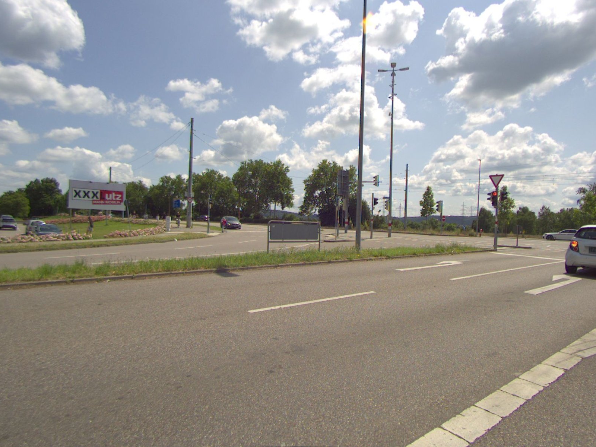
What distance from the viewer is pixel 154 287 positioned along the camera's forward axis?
6888mm

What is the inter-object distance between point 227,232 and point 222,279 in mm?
25143

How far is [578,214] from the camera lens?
5273 cm

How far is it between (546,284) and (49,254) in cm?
1664

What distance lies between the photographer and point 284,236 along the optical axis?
1205 cm

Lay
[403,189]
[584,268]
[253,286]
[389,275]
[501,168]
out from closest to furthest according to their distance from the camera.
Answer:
1. [253,286]
2. [389,275]
3. [584,268]
4. [501,168]
5. [403,189]

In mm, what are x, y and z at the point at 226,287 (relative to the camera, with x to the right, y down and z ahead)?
(-1381, 1184, 7101)

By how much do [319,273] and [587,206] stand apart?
59.3 meters

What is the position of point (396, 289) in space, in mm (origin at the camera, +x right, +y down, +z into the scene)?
(2038, 1309, 7549)

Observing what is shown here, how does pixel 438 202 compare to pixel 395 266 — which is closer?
pixel 395 266

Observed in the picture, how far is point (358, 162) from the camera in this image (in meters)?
13.6

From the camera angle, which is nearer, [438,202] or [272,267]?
[272,267]

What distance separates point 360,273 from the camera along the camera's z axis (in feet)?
30.5

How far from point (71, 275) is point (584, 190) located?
64.2 meters

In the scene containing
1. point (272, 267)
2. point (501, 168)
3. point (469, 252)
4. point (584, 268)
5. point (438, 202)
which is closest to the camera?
point (272, 267)

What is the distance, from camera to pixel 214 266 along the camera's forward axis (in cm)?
913

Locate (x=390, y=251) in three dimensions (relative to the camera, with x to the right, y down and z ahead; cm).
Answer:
(350, 102, 1379)

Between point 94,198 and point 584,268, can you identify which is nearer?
point 584,268

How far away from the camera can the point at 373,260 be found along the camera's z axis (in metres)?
12.0

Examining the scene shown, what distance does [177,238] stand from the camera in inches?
1006

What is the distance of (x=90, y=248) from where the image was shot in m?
17.5

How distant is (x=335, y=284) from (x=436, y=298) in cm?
205

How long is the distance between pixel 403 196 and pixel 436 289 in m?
65.0
